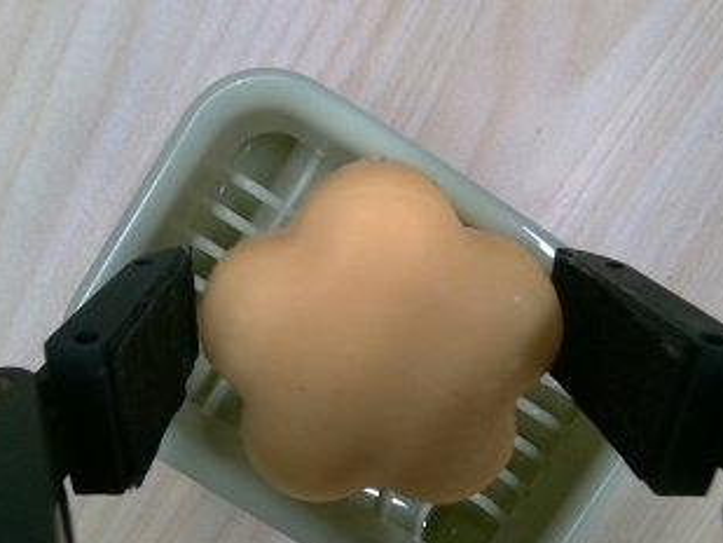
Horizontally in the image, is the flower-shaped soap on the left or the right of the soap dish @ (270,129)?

right

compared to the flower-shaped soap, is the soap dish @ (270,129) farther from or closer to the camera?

farther

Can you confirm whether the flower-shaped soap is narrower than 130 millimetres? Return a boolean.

true

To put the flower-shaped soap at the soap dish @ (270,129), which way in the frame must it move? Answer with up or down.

up

